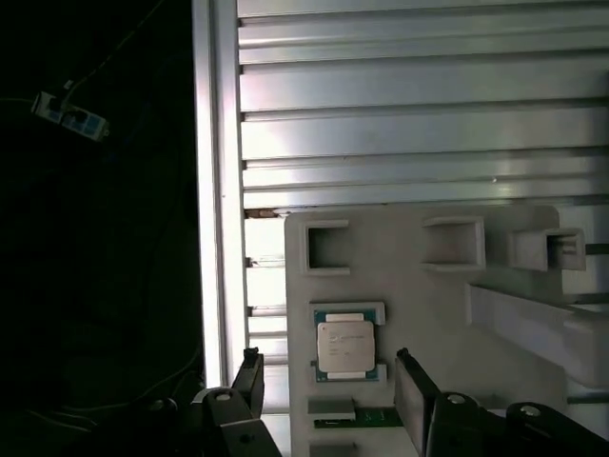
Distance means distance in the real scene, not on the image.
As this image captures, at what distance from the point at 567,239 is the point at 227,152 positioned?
0.863 feet

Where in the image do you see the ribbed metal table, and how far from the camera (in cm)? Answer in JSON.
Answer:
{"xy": [380, 123], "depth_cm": 30.6}

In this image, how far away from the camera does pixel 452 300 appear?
29.6 cm

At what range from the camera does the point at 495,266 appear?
11.68 inches

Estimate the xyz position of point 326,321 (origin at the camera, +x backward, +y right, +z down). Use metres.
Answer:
(-0.286, 0.018, 0.065)

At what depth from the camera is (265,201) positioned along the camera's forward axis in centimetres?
30.9

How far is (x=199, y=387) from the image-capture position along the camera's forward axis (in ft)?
3.719

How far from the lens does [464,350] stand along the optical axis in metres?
0.296

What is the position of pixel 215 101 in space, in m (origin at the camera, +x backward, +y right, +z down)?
(-0.311, -0.072, -0.111)

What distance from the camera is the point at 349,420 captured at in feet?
0.904

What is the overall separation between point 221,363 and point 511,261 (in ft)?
0.804

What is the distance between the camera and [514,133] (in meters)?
0.302

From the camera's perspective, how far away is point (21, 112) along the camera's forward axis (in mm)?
1145

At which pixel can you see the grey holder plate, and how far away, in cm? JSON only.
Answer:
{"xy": [428, 313], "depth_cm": 29.6}

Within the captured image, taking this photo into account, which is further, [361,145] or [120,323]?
[120,323]

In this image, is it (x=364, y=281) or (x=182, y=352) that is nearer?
(x=364, y=281)

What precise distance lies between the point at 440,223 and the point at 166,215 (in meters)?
1.008

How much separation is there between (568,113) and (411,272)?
0.594 feet

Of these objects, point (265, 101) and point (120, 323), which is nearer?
point (265, 101)

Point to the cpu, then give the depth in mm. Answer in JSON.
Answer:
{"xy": [344, 345], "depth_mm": 283}
